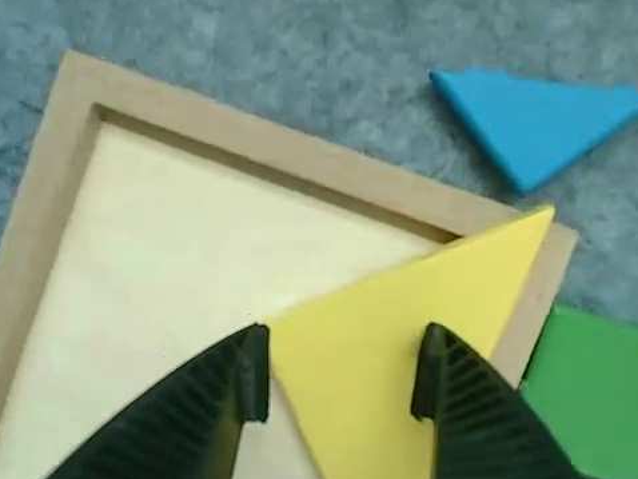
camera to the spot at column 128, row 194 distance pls 13.9 centimetres from the camera.
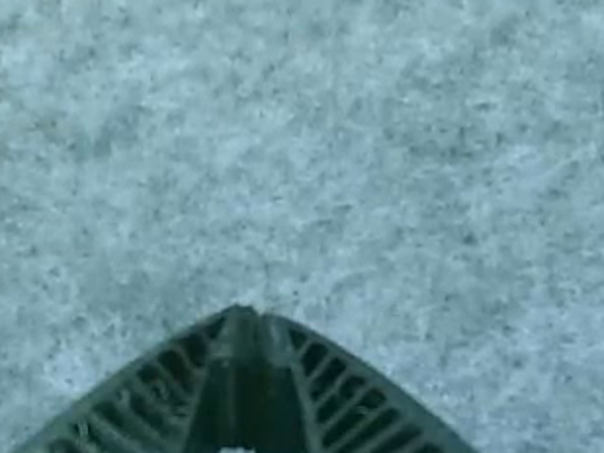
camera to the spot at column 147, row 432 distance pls 10.3 centimetres from the camera.
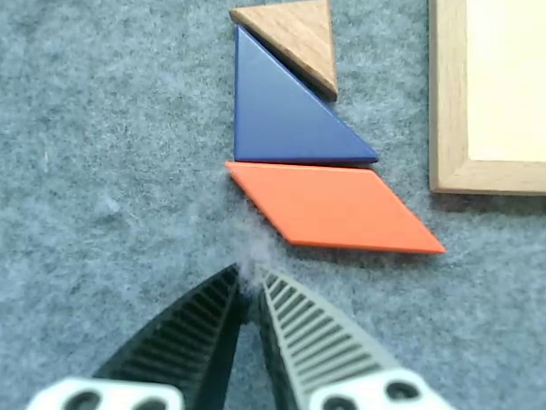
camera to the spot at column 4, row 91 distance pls 14.7 centimetres from the camera.
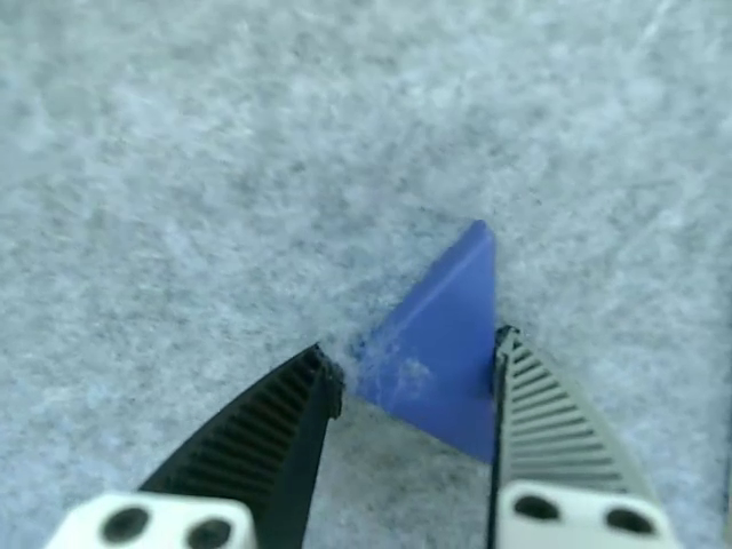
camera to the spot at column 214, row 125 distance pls 8.7 centimetres from the camera.
